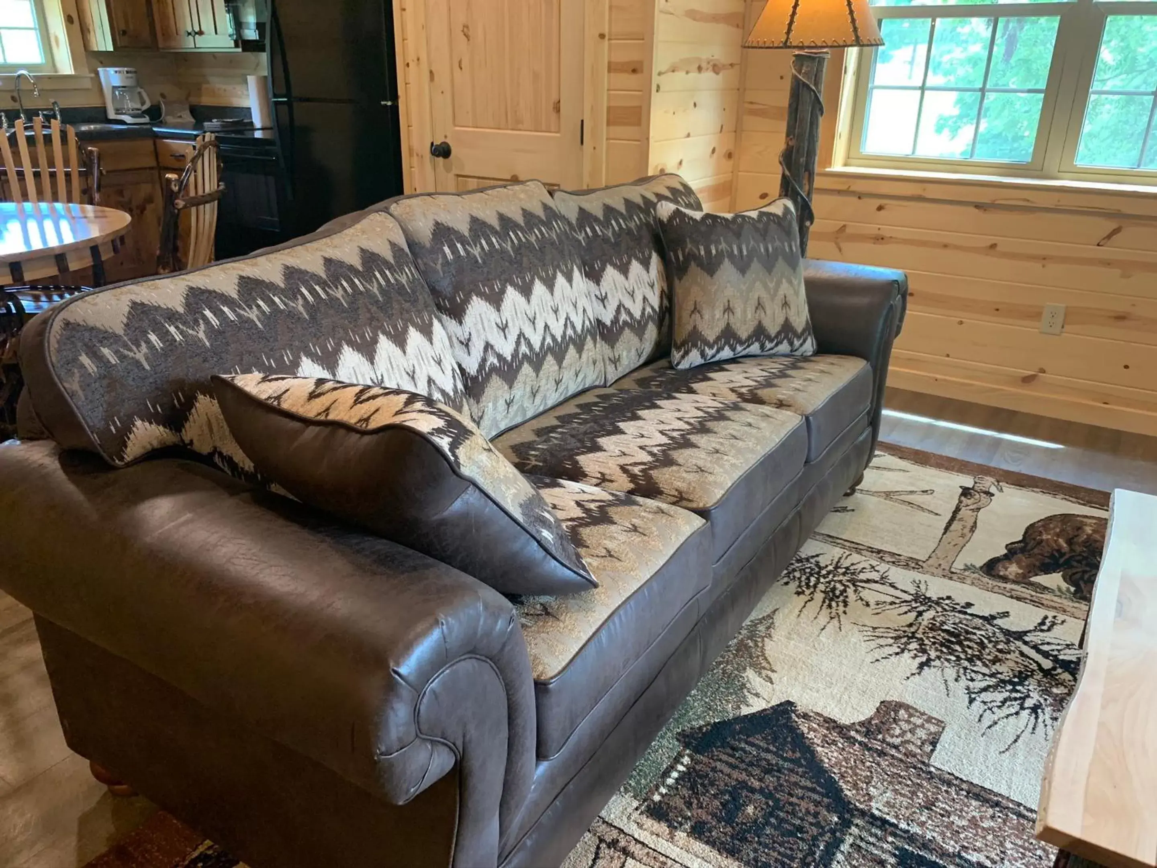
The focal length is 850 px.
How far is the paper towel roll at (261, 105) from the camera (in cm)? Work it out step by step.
Edges: (256, 75), (263, 130)
True size ≈ 28.0 cm
Apparent size = sqrt((263 - 256)^2 + (130 - 75)^2) = 55 px
Depth = focal length * true size / apparent size = 850 * 28.0 / 55 = 432.7 cm
